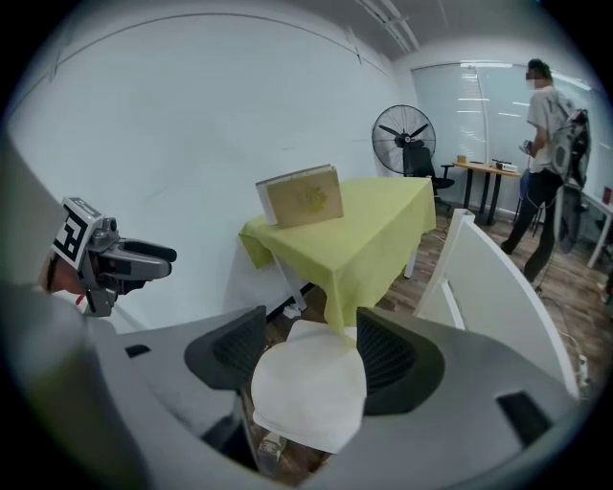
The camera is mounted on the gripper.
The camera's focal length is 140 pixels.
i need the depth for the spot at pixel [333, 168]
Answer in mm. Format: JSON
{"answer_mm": 398}
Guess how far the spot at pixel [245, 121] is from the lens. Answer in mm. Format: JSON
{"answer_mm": 607}
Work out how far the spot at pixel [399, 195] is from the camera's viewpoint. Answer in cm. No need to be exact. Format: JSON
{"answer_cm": 54}
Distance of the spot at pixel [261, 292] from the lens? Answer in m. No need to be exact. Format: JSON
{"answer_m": 0.94}
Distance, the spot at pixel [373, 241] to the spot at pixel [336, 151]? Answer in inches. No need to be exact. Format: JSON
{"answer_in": 41}
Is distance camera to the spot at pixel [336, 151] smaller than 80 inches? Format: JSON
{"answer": true}
